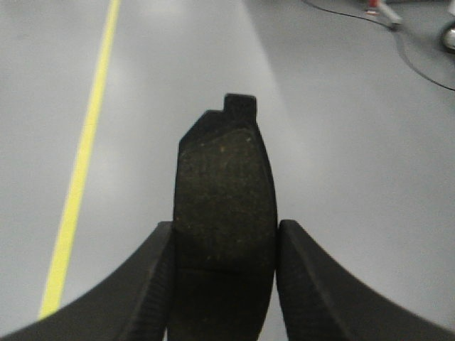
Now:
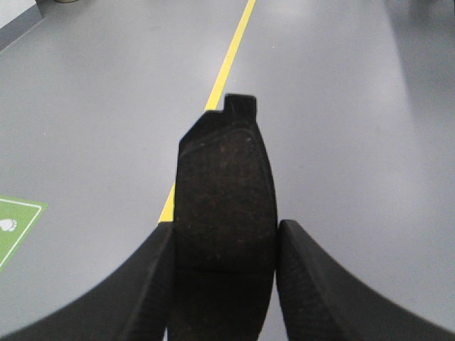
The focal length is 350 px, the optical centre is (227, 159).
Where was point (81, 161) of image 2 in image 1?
out of view
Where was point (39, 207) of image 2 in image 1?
out of view
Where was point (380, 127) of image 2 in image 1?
[249, 89]
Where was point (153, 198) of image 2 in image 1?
[54, 193]
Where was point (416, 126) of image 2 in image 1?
[277, 83]
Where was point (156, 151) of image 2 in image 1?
[48, 152]
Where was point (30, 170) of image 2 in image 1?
out of view
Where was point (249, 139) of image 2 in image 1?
moved
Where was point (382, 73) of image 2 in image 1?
[243, 47]
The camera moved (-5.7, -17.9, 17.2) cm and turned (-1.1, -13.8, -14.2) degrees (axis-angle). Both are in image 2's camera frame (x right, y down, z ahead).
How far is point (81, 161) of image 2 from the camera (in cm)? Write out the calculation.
In image 1: out of view, so can't triangulate
Depth by eye ≈ 154.1 cm
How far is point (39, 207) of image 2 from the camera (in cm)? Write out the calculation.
In image 1: out of view, so can't triangulate
Depth by eye ≈ 136.7 cm
